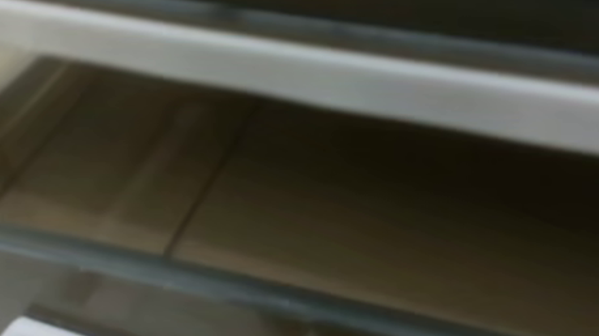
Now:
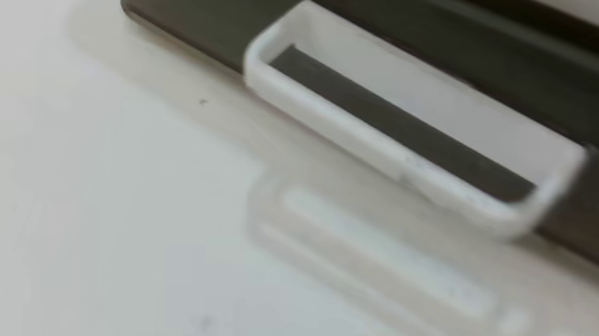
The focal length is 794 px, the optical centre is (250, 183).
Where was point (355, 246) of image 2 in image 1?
out of view
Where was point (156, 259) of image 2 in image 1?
out of view
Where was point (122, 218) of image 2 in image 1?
out of view
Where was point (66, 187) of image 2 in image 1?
out of view
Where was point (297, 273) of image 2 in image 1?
out of view
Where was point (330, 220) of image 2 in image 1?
out of view
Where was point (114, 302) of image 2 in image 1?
out of view
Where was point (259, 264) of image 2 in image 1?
out of view
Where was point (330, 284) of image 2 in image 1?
out of view
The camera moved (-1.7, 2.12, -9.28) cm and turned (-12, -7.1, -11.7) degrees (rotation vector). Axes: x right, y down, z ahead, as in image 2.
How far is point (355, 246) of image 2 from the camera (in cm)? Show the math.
In image 1: out of view, so can't triangulate
Depth by eye ≈ 28.4 cm
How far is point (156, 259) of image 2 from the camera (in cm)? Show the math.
In image 1: out of view, so can't triangulate
Depth by eye ≈ 27.8 cm
